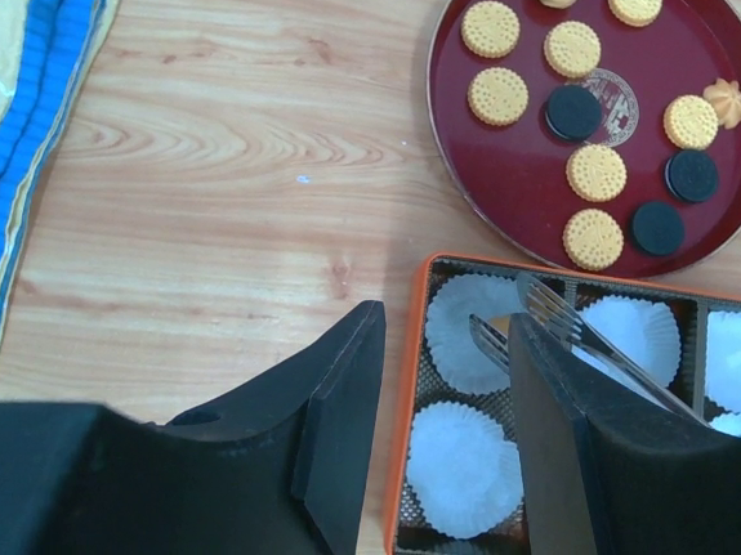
1. Before I pick it up, is the black cookie seen at (575, 113) wider than 6 centimeters?
a) No
b) Yes
a
2. How far should the jaws open to grab the golden cookie seen at (594, 165)?
a) 5.1 centimeters
b) 2.5 centimeters
a
3. Say the depth of the golden cookie seen at (594, 165).
a) 31.4 centimeters
b) 44.6 centimeters
c) 90.2 centimeters
d) 63.5 centimeters
b
4. Tell me how far into the scene the black cookie seen at (575, 113) sits, measured from the camera.
a) 45.1 centimeters
b) 78.3 centimeters
a
5. How far does the dark red plate lie from the point of view of this shot?
a) 48.7 centimeters
b) 86.3 centimeters
a
